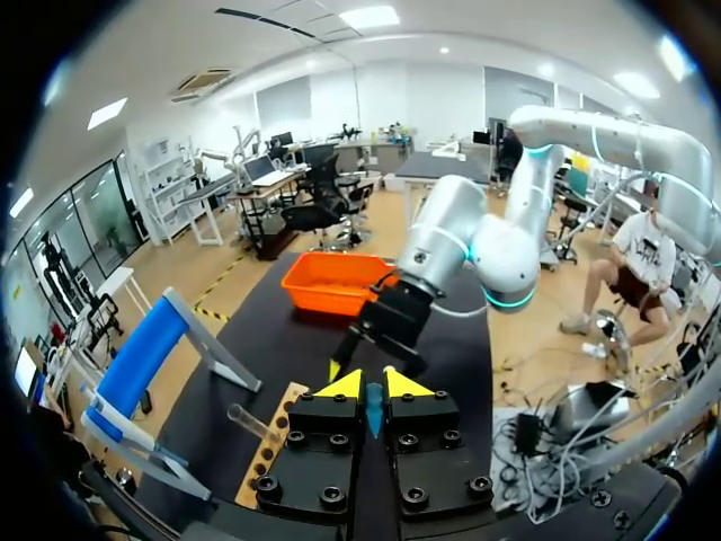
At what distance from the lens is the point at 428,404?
80mm

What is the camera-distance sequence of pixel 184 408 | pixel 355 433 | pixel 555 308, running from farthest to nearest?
pixel 555 308
pixel 184 408
pixel 355 433

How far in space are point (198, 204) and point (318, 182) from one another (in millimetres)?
3688

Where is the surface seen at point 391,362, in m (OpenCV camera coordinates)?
(0.040, 0.169, 0.485)

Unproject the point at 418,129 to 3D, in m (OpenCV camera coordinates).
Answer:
(0.911, -3.038, 3.983)

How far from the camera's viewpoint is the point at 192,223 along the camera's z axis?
101.69 inches

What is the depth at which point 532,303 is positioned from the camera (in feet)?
5.124

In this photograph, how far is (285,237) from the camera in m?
2.543

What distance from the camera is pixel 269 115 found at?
4352mm

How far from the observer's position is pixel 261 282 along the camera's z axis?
2.387 ft

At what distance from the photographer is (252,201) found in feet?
5.880

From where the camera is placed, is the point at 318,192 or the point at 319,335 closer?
the point at 319,335

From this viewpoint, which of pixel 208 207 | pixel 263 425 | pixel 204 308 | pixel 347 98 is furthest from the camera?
pixel 347 98

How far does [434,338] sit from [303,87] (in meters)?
5.780

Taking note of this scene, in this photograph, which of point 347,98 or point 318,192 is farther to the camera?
point 347,98

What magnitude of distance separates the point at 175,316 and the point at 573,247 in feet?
11.153

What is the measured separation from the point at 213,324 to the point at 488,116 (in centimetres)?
541.0

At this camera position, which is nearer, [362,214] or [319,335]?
[319,335]

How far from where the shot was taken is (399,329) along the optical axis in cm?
31.5

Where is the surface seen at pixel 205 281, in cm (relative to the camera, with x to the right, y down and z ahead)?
(-176.6, -1.3, 209.2)

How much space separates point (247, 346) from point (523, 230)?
2.070 ft

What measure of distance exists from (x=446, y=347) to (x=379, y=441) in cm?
25.0

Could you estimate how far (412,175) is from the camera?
160.7cm
